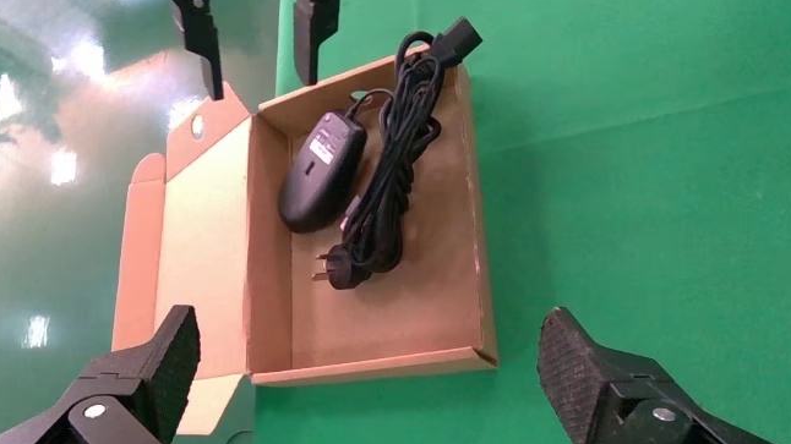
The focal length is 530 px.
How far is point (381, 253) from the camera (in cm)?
39.7
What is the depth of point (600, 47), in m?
0.378
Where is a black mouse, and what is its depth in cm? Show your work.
Location: (321, 168)
Edge pixels: (301, 233), (346, 112)
Apparent size = √((346 − 301)² + (233 − 112)²) = 129 px
Actual size ≈ 10.1 cm
Distance from the camera = focal length × actual size / apparent size = 530 × 10.1 / 129 = 41.5 cm
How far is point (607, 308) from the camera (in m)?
0.342
